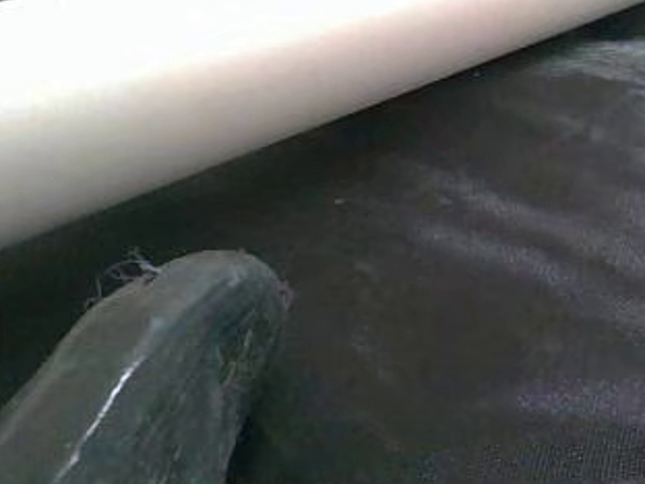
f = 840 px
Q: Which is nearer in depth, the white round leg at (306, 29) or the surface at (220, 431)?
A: the surface at (220, 431)
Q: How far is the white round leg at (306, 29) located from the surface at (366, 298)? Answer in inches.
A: about 1.6 in
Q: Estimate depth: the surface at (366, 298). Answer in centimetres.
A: about 11.7 cm
